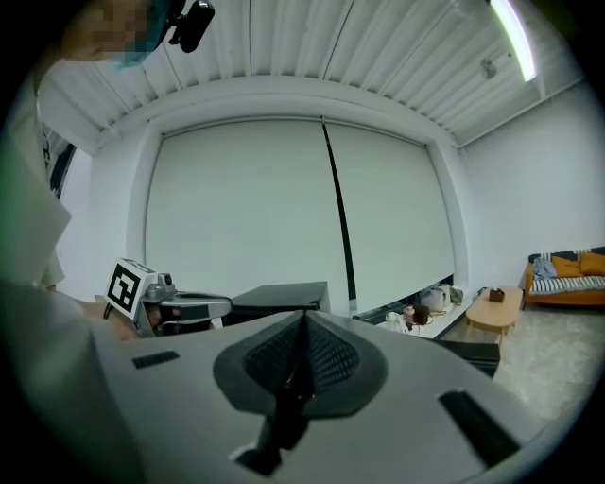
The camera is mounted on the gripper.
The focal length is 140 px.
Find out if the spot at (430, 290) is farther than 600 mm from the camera Yes.
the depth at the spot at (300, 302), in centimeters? About 44.8 cm.
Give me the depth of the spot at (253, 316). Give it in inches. About 17.3 in.
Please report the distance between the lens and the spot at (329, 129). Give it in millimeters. About 1298 mm.
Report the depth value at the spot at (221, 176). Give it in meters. About 1.046 m.
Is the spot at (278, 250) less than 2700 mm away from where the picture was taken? Yes.
